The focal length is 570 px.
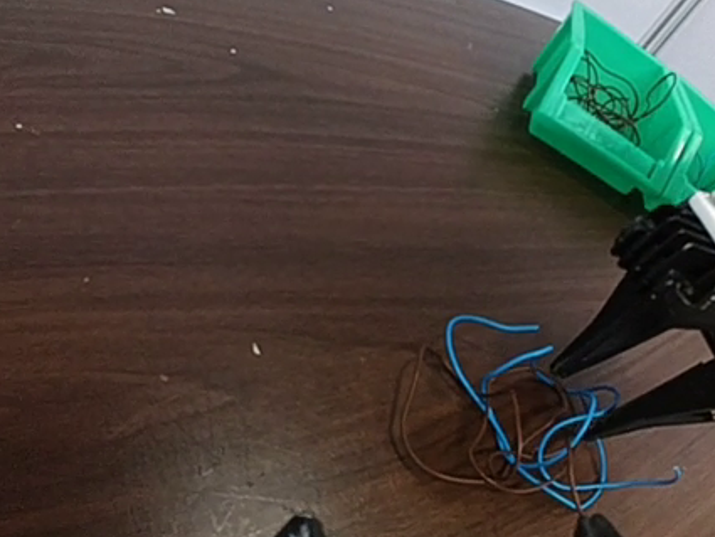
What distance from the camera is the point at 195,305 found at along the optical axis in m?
0.216

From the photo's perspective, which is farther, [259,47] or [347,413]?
[259,47]

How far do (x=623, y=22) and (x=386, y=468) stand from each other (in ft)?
2.714

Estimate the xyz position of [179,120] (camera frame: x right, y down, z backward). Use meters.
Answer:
(-0.092, -0.073, -0.272)

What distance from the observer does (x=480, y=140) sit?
379 millimetres

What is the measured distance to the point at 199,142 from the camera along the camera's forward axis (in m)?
0.269

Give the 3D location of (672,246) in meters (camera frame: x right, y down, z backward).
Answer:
(0.090, -0.006, -0.145)

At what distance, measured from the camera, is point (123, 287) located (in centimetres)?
20.7

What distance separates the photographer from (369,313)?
24.9cm

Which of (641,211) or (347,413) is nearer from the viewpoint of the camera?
(347,413)

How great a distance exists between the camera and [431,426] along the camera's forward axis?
225mm

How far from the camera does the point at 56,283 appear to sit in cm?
19.5

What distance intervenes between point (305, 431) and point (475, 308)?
0.116 metres

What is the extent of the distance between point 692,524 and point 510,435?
0.408 feet

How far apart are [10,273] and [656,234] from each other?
223 millimetres

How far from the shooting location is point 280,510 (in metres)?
0.181

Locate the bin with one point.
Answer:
(613,116)

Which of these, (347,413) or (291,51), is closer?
(347,413)
